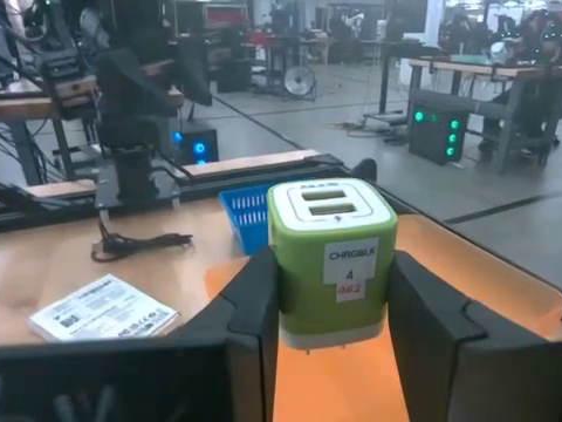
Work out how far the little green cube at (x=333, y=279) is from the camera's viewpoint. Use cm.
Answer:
9.6 centimeters
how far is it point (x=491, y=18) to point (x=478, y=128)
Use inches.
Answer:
38.2 inches
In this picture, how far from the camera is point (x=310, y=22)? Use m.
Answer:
4.684 meters
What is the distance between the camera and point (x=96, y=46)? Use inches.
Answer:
14.8 inches
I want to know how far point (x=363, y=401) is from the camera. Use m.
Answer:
0.291 meters
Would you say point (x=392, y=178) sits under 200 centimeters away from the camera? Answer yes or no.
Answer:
No
